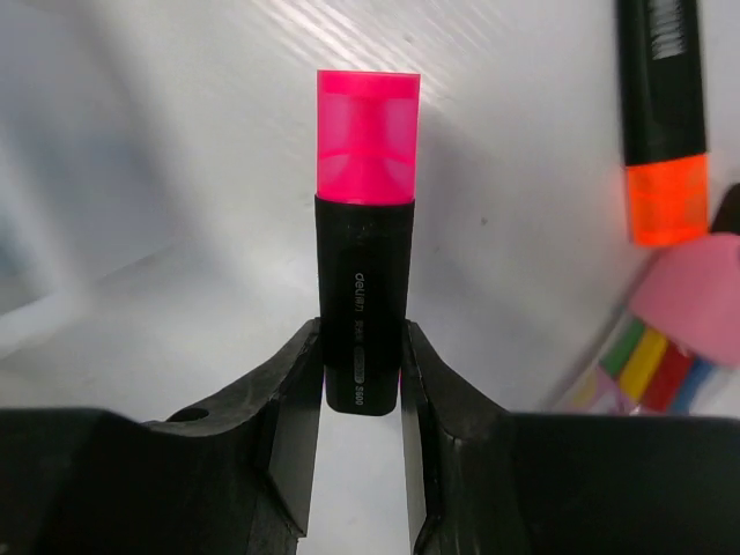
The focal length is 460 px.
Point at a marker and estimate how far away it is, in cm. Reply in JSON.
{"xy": [368, 110], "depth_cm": 10.6}
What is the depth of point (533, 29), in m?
0.166
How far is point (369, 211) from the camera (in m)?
0.115
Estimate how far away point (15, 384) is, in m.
0.247
